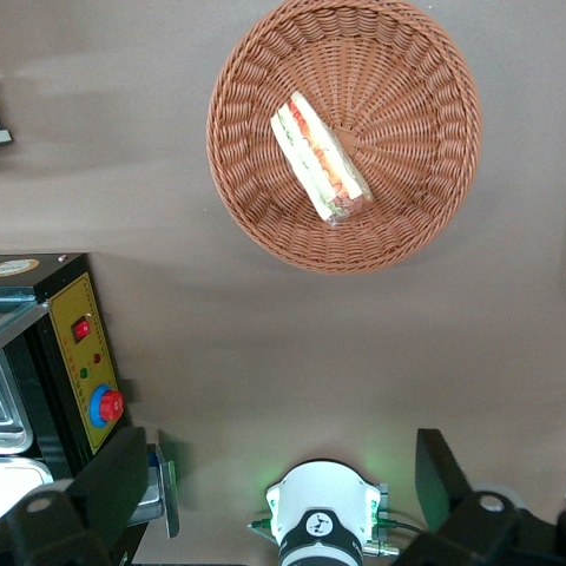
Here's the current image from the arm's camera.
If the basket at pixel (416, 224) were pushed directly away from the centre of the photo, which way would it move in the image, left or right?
right
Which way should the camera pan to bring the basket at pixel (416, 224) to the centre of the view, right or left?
right
